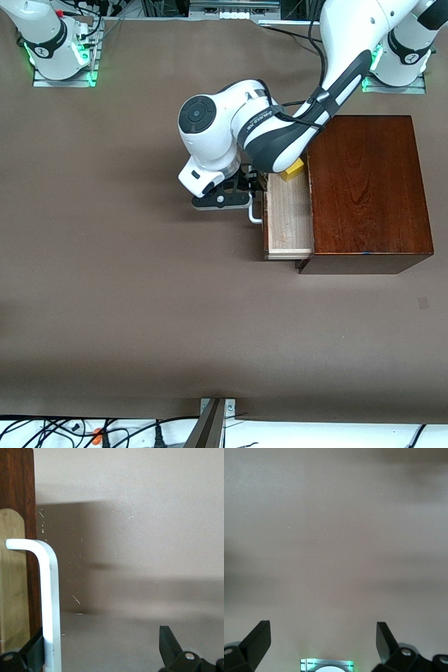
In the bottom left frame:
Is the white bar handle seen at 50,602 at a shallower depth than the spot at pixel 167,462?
yes
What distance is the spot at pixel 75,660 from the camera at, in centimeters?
It's 30 centimeters away.
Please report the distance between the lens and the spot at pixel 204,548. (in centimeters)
The camera is 24 centimeters from the spot at pixel 204,548.
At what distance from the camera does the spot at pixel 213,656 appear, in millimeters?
It's about 245 millimeters away.
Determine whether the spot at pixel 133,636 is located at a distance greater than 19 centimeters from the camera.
yes
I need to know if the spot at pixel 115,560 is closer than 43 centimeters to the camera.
yes
